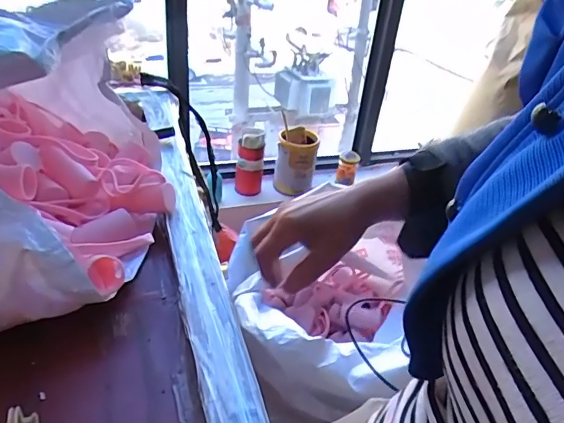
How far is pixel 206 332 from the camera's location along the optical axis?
36.3cm

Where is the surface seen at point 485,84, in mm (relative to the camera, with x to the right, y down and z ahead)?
(609, -379, 1376)

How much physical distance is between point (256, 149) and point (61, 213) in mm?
966

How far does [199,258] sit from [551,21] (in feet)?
1.075

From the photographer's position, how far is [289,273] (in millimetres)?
399

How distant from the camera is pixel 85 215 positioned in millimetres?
453

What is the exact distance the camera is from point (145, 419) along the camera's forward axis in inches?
12.64

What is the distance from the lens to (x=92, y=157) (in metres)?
0.442

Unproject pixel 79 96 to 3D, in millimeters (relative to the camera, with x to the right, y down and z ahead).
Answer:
(-235, -133, 533)

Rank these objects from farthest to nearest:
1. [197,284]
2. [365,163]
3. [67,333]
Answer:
[365,163]
[197,284]
[67,333]

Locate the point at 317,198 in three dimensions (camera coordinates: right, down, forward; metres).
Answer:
(0.031, -0.011, 0.401)

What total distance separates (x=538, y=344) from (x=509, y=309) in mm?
17

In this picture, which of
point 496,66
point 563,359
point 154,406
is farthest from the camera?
point 496,66

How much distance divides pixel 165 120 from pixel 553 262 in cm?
55.7

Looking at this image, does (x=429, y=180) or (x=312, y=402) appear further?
(x=312, y=402)

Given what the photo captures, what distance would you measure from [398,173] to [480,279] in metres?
0.201

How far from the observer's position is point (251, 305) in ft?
1.906

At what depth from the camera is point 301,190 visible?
147.2cm

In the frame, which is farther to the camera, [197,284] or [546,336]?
[197,284]

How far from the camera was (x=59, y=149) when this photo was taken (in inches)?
17.43

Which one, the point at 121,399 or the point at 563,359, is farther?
the point at 121,399

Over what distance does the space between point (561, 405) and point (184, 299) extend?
11.76 inches

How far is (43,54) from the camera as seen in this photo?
0.355m
